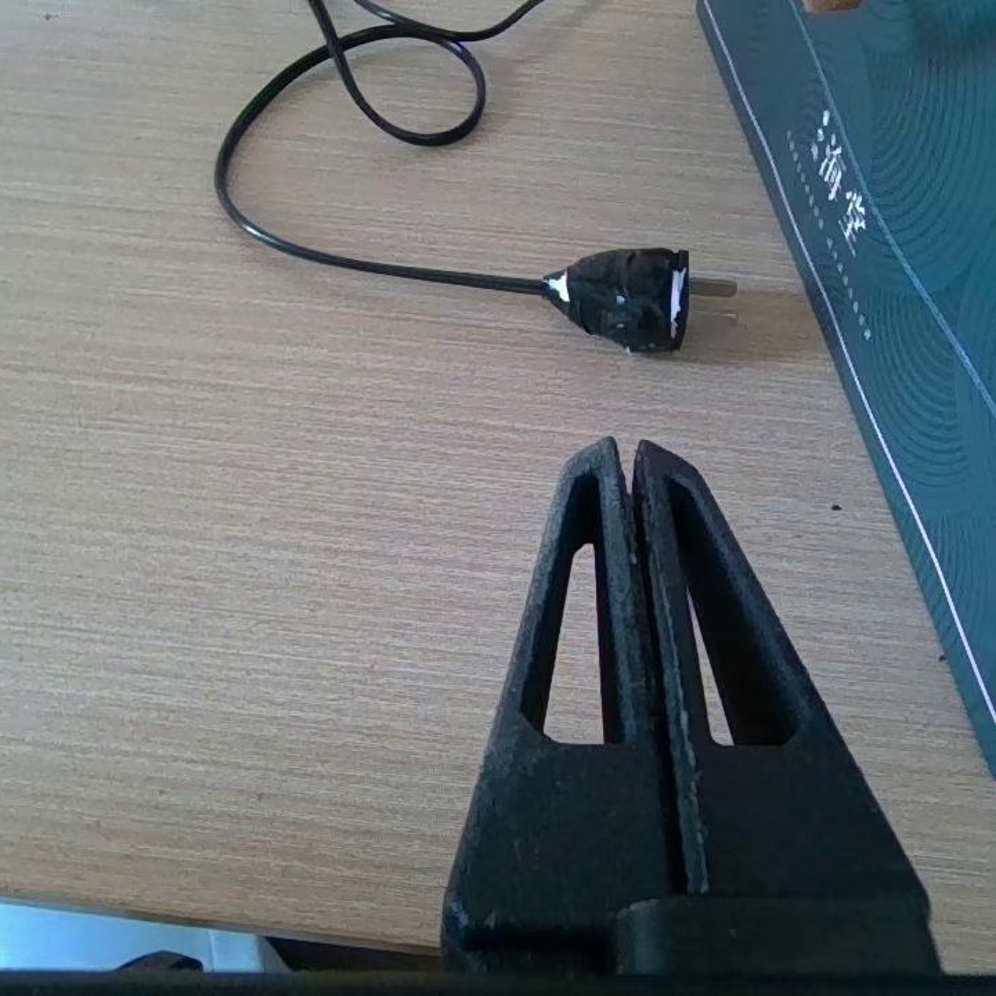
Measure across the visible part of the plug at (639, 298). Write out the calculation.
True span ≈ 2.9 cm
Edge pixels: (639, 249), (639, 352)
Span in pixels = 352 - 249 = 103 px
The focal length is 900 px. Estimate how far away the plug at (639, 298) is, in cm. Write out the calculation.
Distance from the camera = focal length * true span / span in pixels = 900 * 2.9 / 103 = 25.3 cm
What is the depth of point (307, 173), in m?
0.307
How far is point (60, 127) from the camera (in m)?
0.317
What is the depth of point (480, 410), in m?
0.263
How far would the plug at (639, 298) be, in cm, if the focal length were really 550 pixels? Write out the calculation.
Distance from the camera = focal length * true span / span in pixels = 550 * 2.9 / 103 = 15.5 cm
